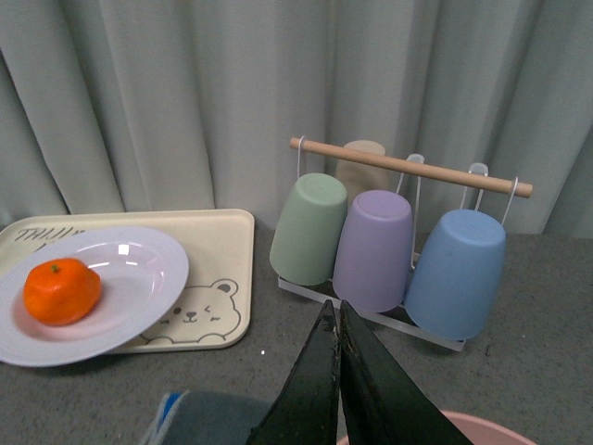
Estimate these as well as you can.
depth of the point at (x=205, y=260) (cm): 52.2
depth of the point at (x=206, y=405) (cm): 32.5
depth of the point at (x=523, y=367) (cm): 38.1
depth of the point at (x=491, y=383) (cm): 36.6
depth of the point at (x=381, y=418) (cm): 6.3
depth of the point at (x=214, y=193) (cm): 59.8
